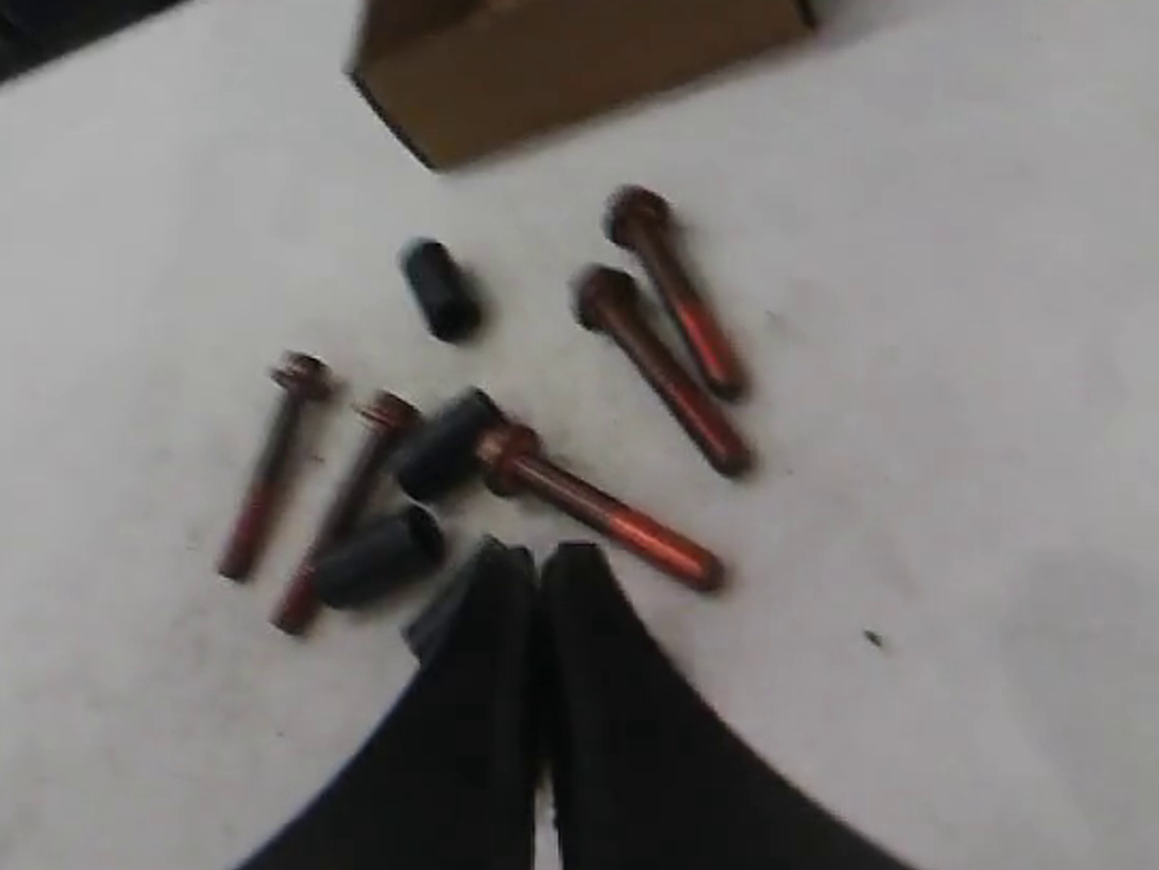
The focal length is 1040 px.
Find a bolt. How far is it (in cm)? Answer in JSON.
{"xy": [601, 506], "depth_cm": 26.1}
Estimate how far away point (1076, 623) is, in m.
0.200
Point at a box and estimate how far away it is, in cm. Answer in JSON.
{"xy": [576, 24], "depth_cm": 33.1}
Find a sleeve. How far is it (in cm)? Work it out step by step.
Pixel: (378, 559)
Endpoints: (312, 593), (437, 524)
Apparent size = √((437 − 312)² + (593 − 524)²) = 143 px
Physical size ≈ 3.9 cm
Depth = focal length × physical size / apparent size = 1040 × 3.9 / 143 = 28.4 cm
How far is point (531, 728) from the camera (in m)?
0.092
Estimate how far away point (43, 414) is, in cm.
46.2
